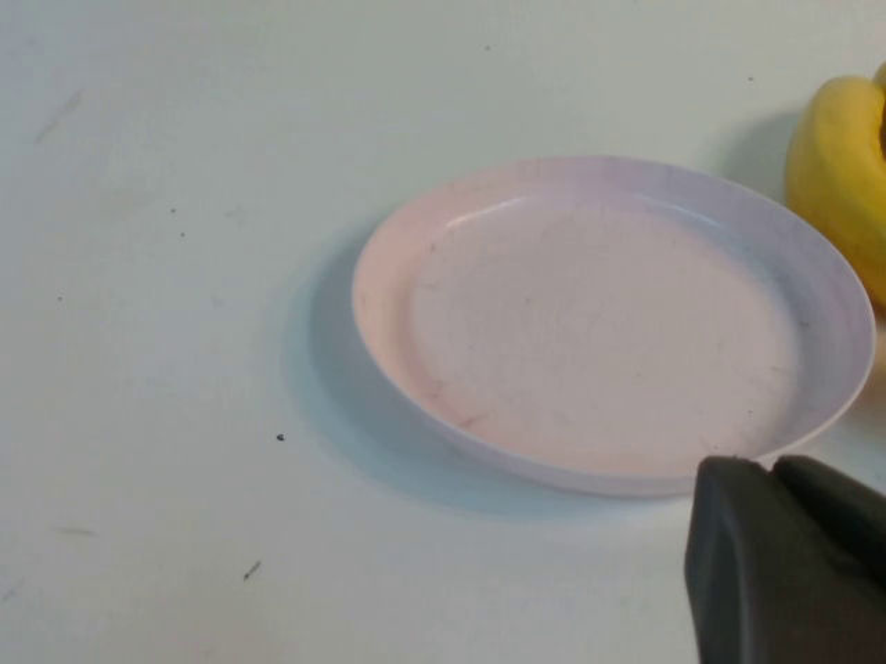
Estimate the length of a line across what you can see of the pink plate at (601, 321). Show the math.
Physical size ~ 18.1 cm
Opposite edges: (357, 325), (874, 325)
Apparent size = 874 - 357 = 517 px
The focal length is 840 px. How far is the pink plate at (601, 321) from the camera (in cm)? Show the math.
Distance from the camera = focal length * physical size / apparent size = 840 * 18.1 / 517 = 29.4 cm
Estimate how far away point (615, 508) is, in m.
0.263
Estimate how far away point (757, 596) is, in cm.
7.1
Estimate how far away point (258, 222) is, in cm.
38.3
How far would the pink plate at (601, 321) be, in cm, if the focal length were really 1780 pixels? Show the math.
Distance from the camera = focal length * physical size / apparent size = 1780 * 18.1 / 517 = 62.3 cm
